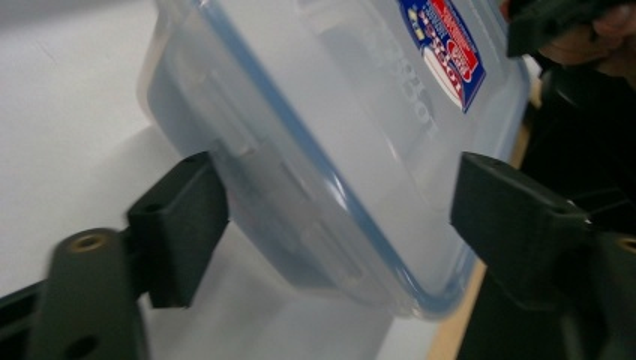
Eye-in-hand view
From the viewpoint of this photo, the surface at (573,108) is 32.6 centimetres away.
Between the surface at (38,236) and the surface at (162,167), the one closer to the camera is the surface at (38,236).
In this image, the depth of the surface at (306,207) is roughly 8.6 centimetres.
In this image, the depth of the surface at (41,123) is roughly 11.9 centimetres.
